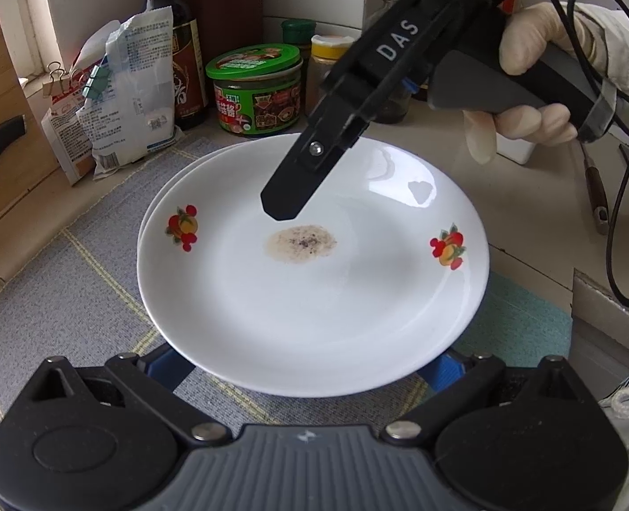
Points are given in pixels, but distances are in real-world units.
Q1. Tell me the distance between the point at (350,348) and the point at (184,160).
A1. I get 26.3 cm.

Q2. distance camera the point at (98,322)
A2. It's roughly 19.4 cm from the lens.

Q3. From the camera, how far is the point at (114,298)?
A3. Close to 20.6 cm.

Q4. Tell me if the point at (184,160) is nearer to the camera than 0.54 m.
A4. Yes

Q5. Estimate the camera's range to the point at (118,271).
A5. About 22.1 cm from the camera.

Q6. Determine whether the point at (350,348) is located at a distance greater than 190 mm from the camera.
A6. No

